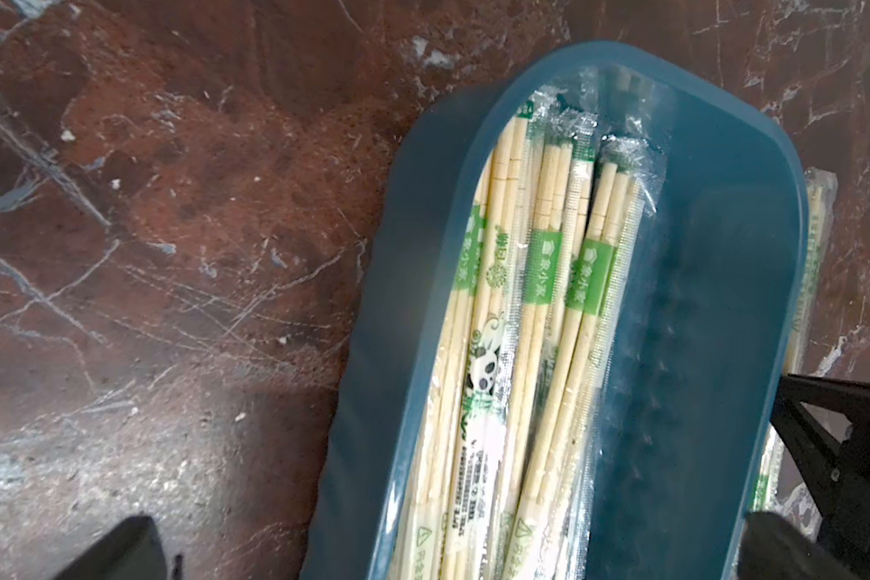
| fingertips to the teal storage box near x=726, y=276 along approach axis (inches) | 5.6 |
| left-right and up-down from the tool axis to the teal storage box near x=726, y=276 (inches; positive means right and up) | (4.6, -1.7) |
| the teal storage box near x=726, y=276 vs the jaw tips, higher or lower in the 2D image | higher |
